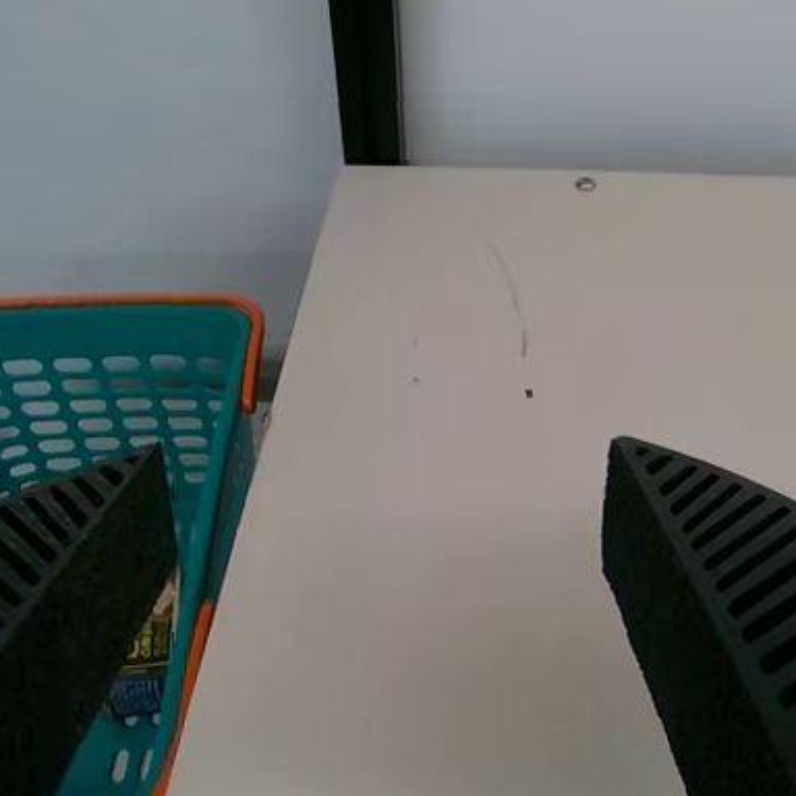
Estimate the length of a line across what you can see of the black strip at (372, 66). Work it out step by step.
Physical size ≈ 4.0 cm
Endpoints: (336, 68), (398, 65)
Apparent size = √((398 − 336)² + (68 − 65)²) = 62 px
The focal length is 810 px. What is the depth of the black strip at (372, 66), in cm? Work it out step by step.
Depth = focal length × physical size / apparent size = 810 × 4.0 / 62 = 52.3 cm
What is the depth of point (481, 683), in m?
0.306
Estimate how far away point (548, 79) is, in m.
0.550
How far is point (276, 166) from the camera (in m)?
0.611
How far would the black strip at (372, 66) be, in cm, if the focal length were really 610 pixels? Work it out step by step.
Depth = focal length × physical size / apparent size = 610 × 4.0 / 62 = 39.4 cm
